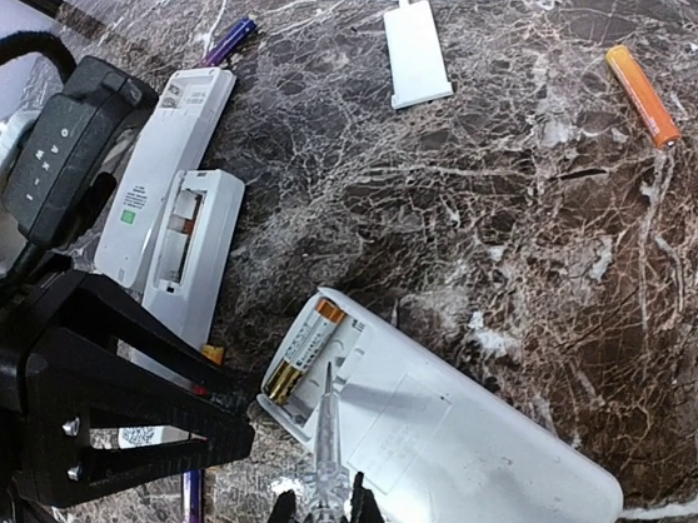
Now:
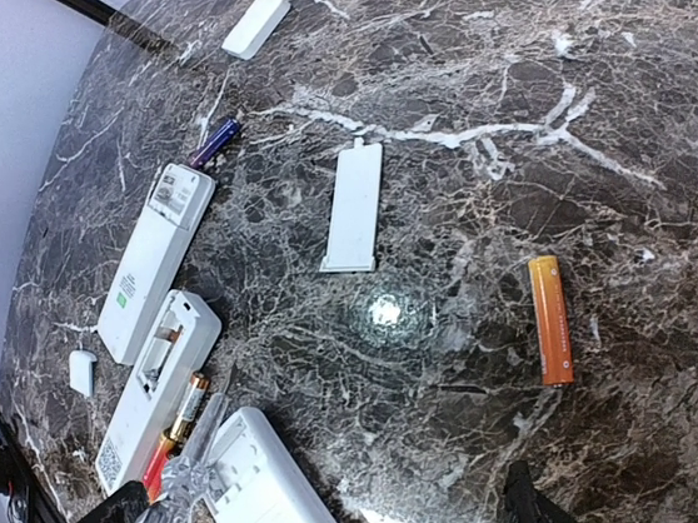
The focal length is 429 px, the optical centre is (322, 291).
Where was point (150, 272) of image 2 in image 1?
[165, 173]
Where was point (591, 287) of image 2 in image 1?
[660, 72]
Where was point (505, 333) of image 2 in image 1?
[604, 118]
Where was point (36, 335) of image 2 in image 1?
hidden
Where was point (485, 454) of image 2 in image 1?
[627, 230]
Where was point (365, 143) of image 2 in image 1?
[411, 2]
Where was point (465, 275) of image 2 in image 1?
[549, 80]
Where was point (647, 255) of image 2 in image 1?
[694, 47]
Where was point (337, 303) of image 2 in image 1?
[418, 133]
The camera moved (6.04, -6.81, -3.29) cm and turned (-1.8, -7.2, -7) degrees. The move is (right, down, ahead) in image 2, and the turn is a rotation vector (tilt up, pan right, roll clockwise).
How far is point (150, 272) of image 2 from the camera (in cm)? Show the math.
Match in image 1: (165, 173)
Lens distortion: too large to triangulate
Estimated depth ≈ 25.5 cm
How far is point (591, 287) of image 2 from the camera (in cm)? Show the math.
Match in image 1: (660, 72)
Lens distortion: too large to triangulate
Estimated depth ≈ 12.6 cm
